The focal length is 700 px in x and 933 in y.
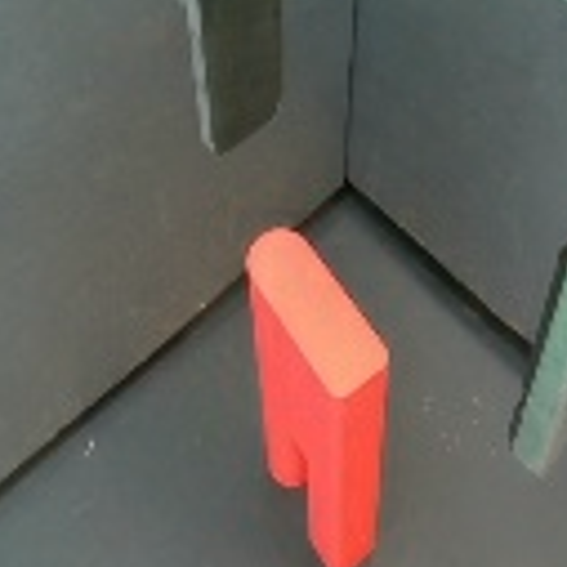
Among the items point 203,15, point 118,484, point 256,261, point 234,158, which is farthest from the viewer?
point 234,158

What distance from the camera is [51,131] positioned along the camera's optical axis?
0.340 meters

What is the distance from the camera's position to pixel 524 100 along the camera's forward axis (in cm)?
35.9

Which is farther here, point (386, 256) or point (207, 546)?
point (386, 256)

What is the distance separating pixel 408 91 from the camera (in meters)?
0.398

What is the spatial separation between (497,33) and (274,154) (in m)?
0.127

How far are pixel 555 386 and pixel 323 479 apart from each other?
154 millimetres

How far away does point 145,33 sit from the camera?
0.363 m

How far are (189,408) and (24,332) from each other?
0.264 feet

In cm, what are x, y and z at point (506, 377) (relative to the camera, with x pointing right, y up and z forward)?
(11.4, -3.6, 34.7)

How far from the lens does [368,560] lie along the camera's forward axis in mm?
300

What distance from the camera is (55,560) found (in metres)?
0.309

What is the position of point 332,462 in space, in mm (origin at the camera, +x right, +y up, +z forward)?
(18, -48, 246)

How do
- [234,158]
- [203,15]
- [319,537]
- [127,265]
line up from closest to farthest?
[203,15], [319,537], [127,265], [234,158]

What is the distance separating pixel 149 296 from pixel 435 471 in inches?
6.11

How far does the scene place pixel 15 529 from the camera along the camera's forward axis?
1.045ft

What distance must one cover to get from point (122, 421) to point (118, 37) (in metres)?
0.140

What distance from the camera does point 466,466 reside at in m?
0.321

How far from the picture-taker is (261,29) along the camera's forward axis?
159 millimetres

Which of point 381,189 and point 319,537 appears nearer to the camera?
point 319,537

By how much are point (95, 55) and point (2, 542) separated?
0.176m

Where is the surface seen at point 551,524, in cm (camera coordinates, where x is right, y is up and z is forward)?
(12.2, -8.2, 30.3)

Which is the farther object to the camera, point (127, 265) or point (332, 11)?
point (332, 11)
